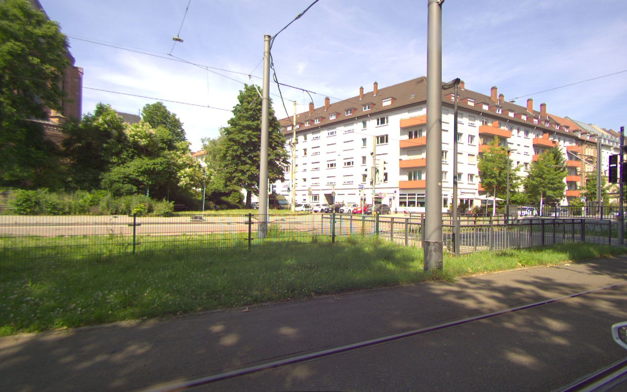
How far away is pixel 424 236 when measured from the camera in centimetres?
636

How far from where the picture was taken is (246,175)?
44696mm

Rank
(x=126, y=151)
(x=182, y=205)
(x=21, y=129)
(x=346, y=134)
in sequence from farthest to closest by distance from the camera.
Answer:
1. (x=346, y=134)
2. (x=182, y=205)
3. (x=126, y=151)
4. (x=21, y=129)

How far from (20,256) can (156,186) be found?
27507 millimetres

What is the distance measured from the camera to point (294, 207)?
38.8 metres

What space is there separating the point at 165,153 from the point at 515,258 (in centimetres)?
2986

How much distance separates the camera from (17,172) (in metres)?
25.6

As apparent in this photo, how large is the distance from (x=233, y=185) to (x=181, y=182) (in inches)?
394

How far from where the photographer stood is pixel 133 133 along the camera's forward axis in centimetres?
2785

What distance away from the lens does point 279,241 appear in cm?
1009

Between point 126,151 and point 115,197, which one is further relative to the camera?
point 126,151

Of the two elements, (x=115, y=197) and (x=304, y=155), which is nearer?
(x=115, y=197)

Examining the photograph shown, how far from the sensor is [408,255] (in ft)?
25.0

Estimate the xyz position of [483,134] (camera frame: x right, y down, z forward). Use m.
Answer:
(26.84, -9.83, 51.41)

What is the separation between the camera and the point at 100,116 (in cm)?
2876

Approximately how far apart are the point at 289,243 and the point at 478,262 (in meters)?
4.97

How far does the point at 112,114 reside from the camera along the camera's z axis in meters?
29.0

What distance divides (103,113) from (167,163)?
6720mm

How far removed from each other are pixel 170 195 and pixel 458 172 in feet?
131

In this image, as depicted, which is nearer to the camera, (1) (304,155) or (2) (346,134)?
(2) (346,134)

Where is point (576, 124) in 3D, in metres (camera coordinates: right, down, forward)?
(62.04, -16.79, 76.54)

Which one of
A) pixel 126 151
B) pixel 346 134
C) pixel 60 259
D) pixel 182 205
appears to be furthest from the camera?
pixel 346 134

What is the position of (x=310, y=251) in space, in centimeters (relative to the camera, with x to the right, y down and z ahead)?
(-13, 132, 830)
